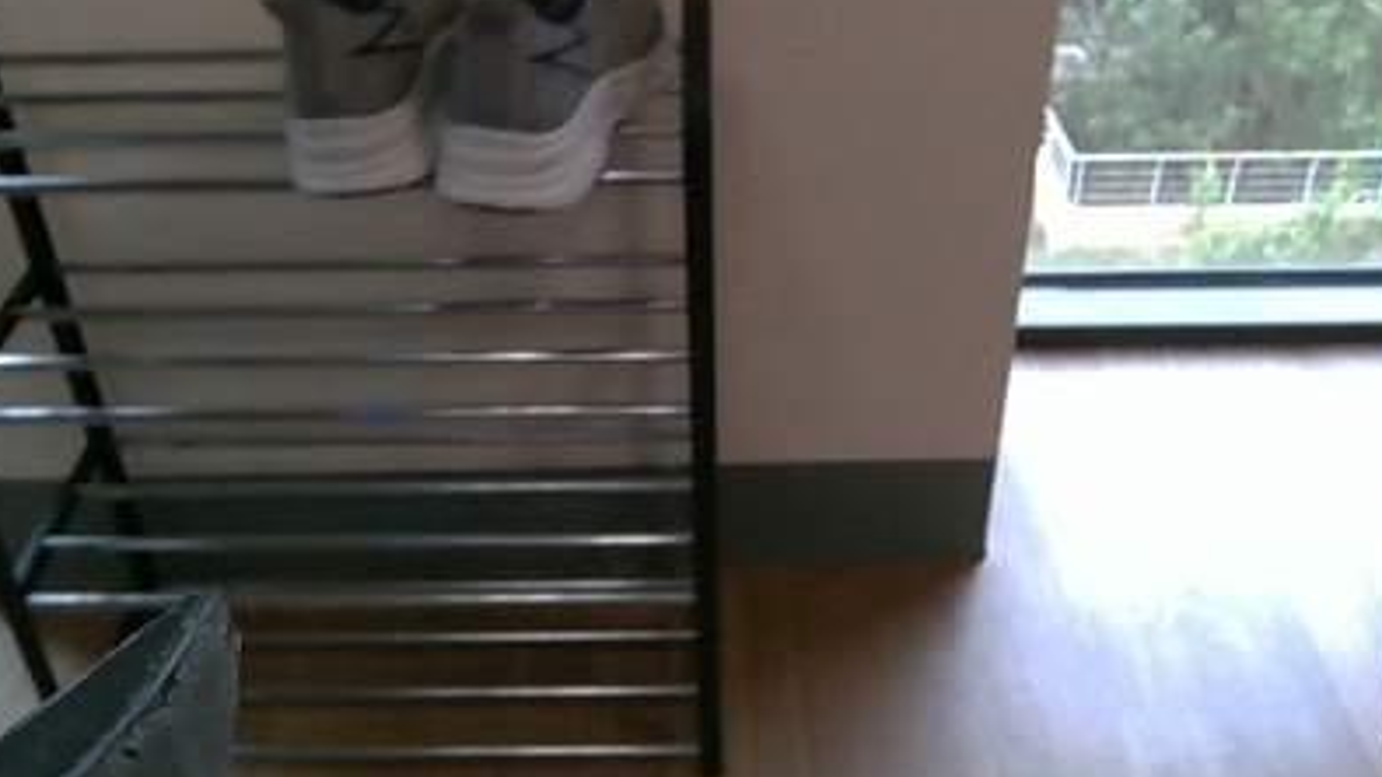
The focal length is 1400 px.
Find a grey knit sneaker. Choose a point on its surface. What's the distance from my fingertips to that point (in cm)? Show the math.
Where the fingertips would meet: at (813, 645), depth ≈ 10.0 cm
Grey knit sneaker: at (365, 8), depth ≈ 70.8 cm
Forward = object depth - fingertip depth = 70.8 - 10.0 = 60.8 cm
Right of the fingertips ≈ -18.0 cm
Down from the fingertips ≈ -18.7 cm
Straight-line distance = √(forward² + right² + down²) = √(60.8² + (-18.0)² + (-18.7)²) = 66.1 cm
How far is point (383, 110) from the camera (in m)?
0.74
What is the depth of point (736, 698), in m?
1.06
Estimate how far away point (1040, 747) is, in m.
1.00
